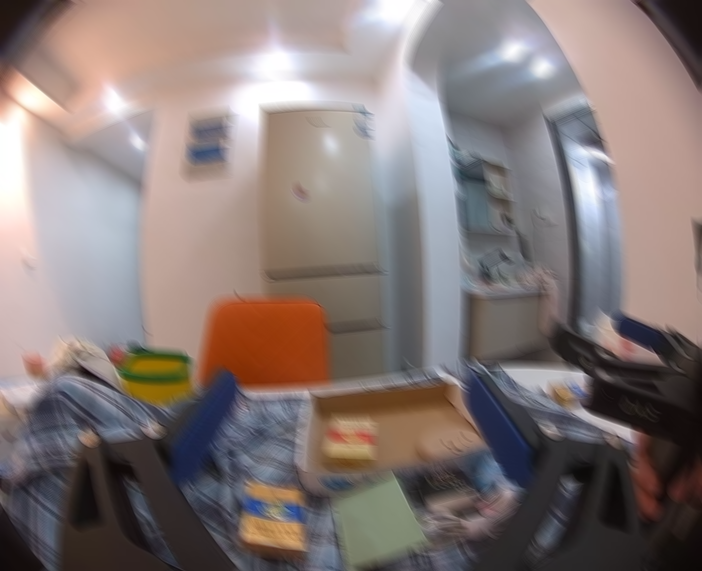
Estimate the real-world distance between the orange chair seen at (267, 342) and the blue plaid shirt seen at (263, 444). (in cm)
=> Roughly 31.1 centimeters.
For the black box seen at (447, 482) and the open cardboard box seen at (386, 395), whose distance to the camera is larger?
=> The open cardboard box is more distant.
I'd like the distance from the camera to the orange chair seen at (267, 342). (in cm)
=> About 61.0 centimeters from the camera.
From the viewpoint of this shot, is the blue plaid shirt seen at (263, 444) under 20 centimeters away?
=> No.
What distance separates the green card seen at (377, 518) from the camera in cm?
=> Estimated at 18.0 centimeters.
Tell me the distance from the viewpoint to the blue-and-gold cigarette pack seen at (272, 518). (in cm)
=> The camera is 16.5 centimeters from the blue-and-gold cigarette pack seen at (272, 518).
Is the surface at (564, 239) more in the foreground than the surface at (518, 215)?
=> Yes.
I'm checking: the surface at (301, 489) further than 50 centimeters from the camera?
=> No.
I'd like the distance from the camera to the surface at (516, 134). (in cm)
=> Approximately 176.0 centimeters.
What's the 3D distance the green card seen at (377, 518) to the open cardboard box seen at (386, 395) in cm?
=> Best guess: 23.7 centimeters.
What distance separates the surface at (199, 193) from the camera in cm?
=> About 145.1 centimeters from the camera.
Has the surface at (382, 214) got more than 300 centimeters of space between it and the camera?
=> No.
